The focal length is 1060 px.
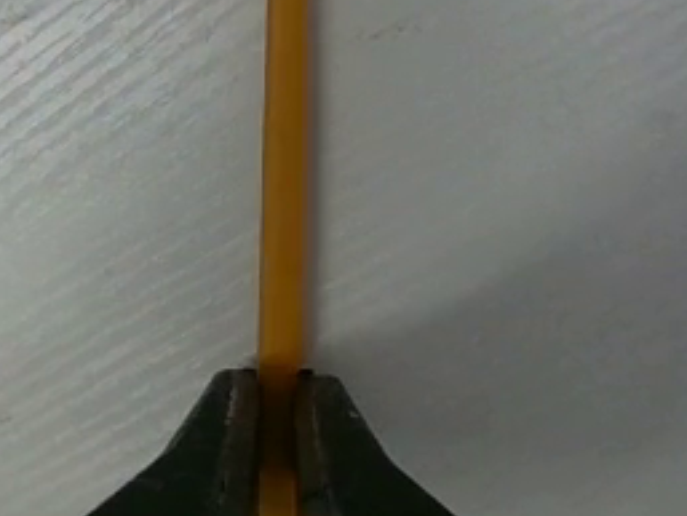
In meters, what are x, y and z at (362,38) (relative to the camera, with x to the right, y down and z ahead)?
(0.002, -0.029, 0.140)

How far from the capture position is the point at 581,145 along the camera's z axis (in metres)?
0.14

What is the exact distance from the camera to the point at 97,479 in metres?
0.16

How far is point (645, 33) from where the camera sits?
137 mm

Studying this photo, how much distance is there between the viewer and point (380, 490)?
9.8 cm

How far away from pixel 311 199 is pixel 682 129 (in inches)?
1.95

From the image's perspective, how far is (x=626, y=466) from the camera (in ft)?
0.49

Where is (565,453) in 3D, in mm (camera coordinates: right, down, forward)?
(31, 27, 150)

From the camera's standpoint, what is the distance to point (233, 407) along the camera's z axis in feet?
0.42

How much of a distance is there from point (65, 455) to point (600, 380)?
7.8 cm

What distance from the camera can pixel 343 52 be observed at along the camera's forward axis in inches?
5.54

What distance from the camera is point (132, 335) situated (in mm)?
151

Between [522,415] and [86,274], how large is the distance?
2.56 inches

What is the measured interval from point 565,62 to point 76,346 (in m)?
0.08

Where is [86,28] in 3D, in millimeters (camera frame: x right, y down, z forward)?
(-35, -32, 143)

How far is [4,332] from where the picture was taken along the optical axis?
0.502ft

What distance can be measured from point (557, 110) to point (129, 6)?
5.9cm

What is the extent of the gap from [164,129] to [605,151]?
59 millimetres
